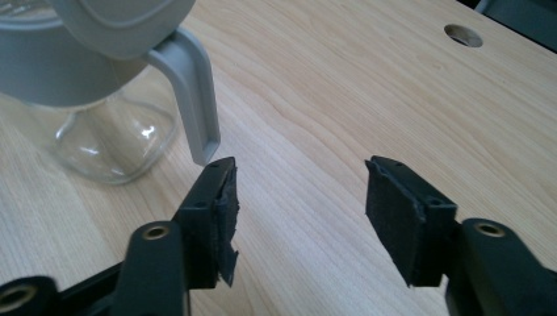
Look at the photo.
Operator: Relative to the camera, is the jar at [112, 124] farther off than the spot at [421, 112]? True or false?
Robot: False
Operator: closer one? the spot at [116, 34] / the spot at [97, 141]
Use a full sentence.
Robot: Out of the spot at [116, 34] and the spot at [97, 141], closest to the camera is the spot at [116, 34].
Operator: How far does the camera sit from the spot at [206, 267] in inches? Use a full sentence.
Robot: The spot at [206, 267] appears at a camera distance of 2.8 inches.
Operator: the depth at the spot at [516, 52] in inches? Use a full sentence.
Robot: Measured from the camera, the spot at [516, 52] is 13.8 inches away.
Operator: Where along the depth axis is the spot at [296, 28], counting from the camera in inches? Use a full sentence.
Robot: The spot at [296, 28] lies at roughly 12.1 inches from the camera.
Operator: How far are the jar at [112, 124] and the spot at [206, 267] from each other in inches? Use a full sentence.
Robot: In the real scene, the jar at [112, 124] and the spot at [206, 267] are separated by 6.7 inches, point to point.
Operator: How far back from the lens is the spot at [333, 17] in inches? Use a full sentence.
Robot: The distance from the camera to the spot at [333, 17] is 13.1 inches.
